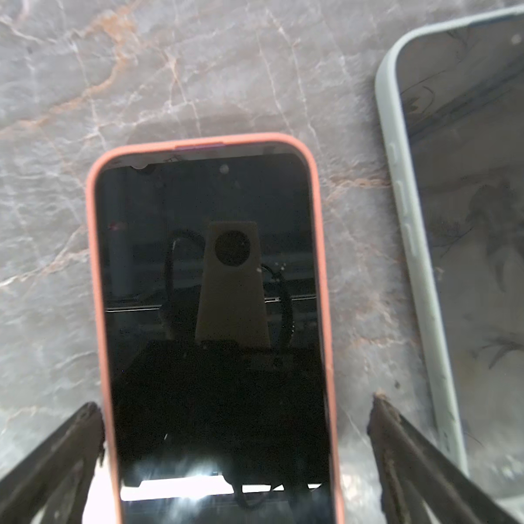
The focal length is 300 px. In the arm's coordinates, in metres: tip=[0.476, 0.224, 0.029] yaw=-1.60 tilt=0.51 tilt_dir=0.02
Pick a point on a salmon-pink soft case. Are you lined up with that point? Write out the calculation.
Salmon-pink soft case: pixel (111, 435)
Going straight down, the gripper lands at: (230, 415)
Offset right in the image ≈ -0.039 m
Offset up in the image ≈ -0.006 m
Image right, in the arm's axes = (cos(yaw), sin(yaw)) = (cos(-1.60), sin(-1.60)) = (-0.029, -1.000)
Image up, in the arm's axes = (-sin(yaw), cos(yaw)) = (1.000, -0.029)
Move = offset right × image right + offset up × image up = -0.039 × (-0.029, -1.000) + (-0.006) × (1.000, -0.029) = (-0.005, 0.039) m
New position = tip + move = (0.476, 0.224) + (-0.005, 0.039) = (0.471, 0.263) m
Length of the move = √((-0.005)² + 0.039²) = 0.039 m
Lined up (within 0.02 m)? 0.039 ≥ 0.02, so no
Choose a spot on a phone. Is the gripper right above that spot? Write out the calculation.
Phone: pixel (210, 286)
Going straight down, the gripper lands at: (230, 415)
Offset right in the image ≈ -0.006 m
Offset up in the image ≈ 0.040 m
Image right, in the arm's axes = (cos(yaw), sin(yaw)) = (cos(-1.60), sin(-1.60)) = (-0.029, -1.000)
Image up, in the arm's axes = (-sin(yaw), cos(yaw)) = (1.000, -0.029)
Move = offset right × image right + offset up × image up = -0.006 × (-0.029, -1.000) + 0.040 × (1.000, -0.029) = (0.040, 0.005) m
New position = tip + move = (0.476, 0.224) + (0.040, 0.005) = (0.516, 0.229) m
Length of the move = √(0.040² + 0.005²) = 0.040 m
Lined up (within 0.02 m)? 0.040 ≥ 0.02, so no
